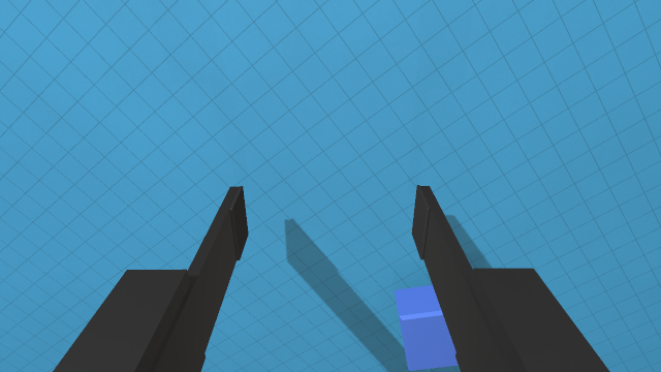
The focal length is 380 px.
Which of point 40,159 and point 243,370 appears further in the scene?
point 243,370

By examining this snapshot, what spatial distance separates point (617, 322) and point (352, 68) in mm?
161

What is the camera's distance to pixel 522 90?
0.414 feet

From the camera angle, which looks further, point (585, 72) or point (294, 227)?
point (294, 227)

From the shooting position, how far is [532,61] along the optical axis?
0.12m

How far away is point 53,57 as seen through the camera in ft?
0.41

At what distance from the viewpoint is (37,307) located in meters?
0.17

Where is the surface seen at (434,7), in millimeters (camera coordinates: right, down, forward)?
(31, -54, 116)

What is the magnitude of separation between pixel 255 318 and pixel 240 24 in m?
0.12

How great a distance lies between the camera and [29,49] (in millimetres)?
125

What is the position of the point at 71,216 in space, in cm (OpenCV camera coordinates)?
(-10.3, 1.2, 15.3)

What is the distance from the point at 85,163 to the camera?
0.467 feet

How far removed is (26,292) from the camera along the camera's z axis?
17.2cm

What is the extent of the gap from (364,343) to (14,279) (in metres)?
0.16

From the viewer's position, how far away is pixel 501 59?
0.12 m

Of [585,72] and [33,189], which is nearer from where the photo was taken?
[585,72]

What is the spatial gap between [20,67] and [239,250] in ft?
0.31
